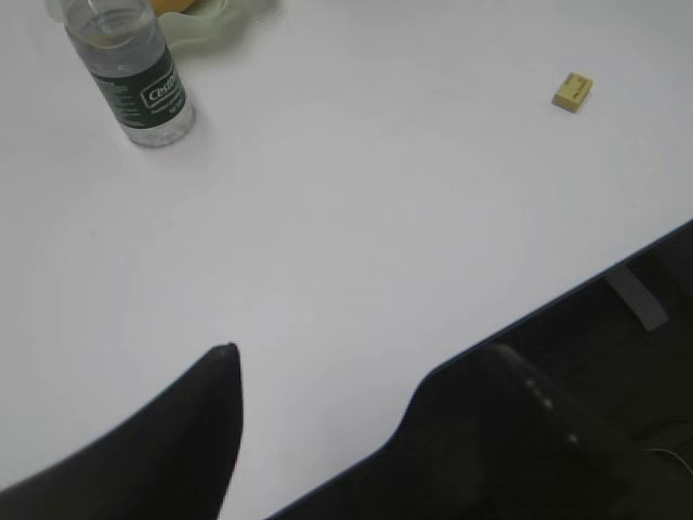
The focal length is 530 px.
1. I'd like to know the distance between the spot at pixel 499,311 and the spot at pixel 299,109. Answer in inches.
9.2 inches
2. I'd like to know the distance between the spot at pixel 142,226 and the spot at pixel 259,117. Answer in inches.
5.2 inches
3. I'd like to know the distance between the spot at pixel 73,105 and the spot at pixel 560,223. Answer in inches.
16.1 inches
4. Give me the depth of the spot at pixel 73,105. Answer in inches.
18.1 inches
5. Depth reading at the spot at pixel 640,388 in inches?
40.6 inches
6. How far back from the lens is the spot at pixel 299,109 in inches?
17.8 inches
